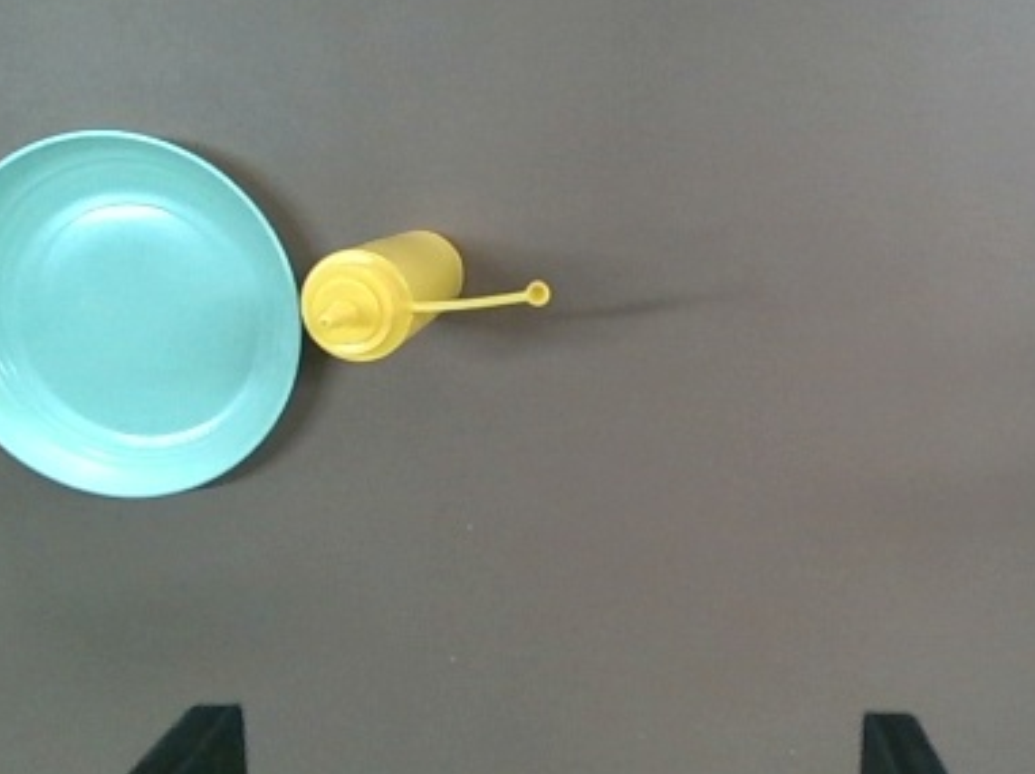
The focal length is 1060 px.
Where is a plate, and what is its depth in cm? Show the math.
Pixel: (115, 294)
Opposite edges: (116, 131), (116, 495)
Apparent span = 495 - 131 = 364 px
Physical span: about 19.8 cm
Distance from the camera = focal length * physical span / apparent span = 1060 * 19.8 / 364 = 57.7 cm
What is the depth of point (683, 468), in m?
0.599
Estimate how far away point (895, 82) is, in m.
0.560
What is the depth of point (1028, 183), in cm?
57.0
